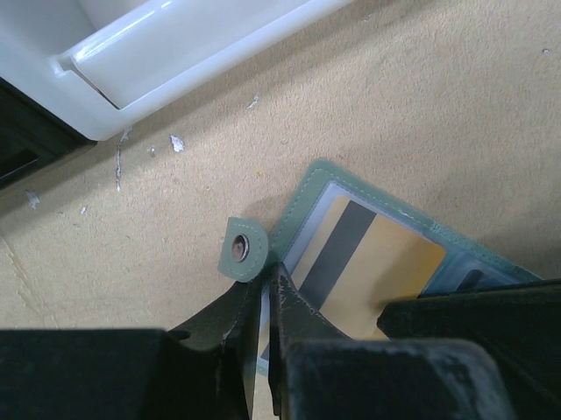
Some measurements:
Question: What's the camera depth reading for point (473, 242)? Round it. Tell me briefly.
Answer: The range from the camera to point (473, 242) is 6 inches.

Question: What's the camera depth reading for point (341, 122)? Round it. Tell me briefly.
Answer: The range from the camera to point (341, 122) is 6 inches.

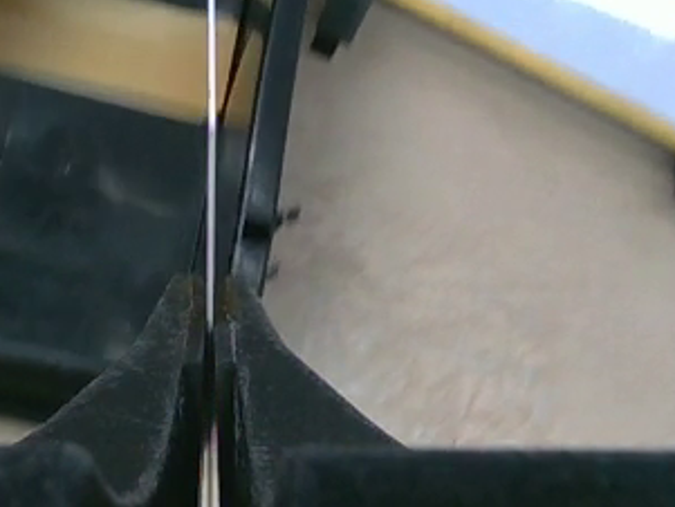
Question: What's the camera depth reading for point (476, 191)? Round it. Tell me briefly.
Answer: The range from the camera to point (476, 191) is 13 inches.

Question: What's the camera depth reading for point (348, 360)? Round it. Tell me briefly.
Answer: The range from the camera to point (348, 360) is 12 inches.

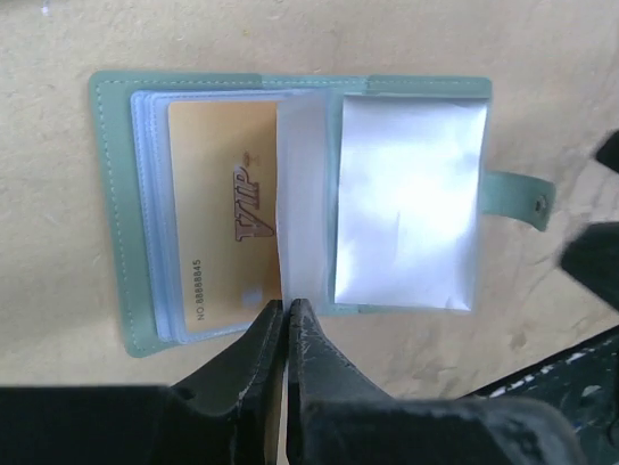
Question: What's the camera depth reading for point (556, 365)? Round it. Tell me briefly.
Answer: The range from the camera to point (556, 365) is 12 inches.

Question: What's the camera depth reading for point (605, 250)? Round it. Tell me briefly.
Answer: The range from the camera to point (605, 250) is 4 inches.

